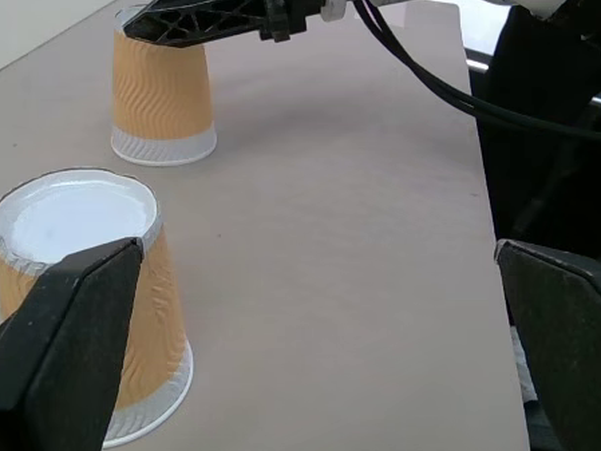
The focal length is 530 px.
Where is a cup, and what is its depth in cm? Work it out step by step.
Position in the image: (162, 98)
Edge pixels: (113, 86), (209, 86)
Size in pixels = 209 - 113 = 96 px
Real size ~ 6.0 cm
Distance from the camera = focal length * real size / size in pixels = 530 * 6.0 / 96 = 33.1 cm
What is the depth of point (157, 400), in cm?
21.0
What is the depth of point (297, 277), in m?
0.275
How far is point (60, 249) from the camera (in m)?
0.162
